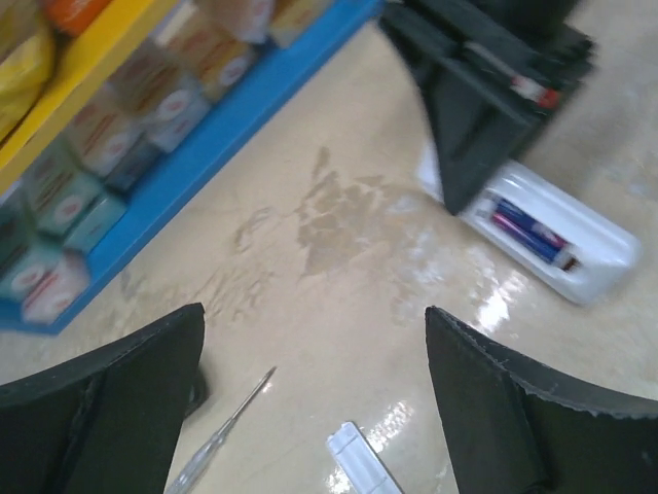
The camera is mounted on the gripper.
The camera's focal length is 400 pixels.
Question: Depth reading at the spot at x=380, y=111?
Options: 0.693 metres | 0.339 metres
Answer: 0.339 metres

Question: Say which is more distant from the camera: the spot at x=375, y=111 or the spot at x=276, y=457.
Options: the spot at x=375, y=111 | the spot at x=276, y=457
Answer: the spot at x=375, y=111

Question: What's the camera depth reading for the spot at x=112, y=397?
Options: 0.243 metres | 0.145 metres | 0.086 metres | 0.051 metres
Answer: 0.086 metres

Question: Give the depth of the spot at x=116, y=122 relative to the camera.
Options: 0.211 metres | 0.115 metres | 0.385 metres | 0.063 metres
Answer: 0.385 metres

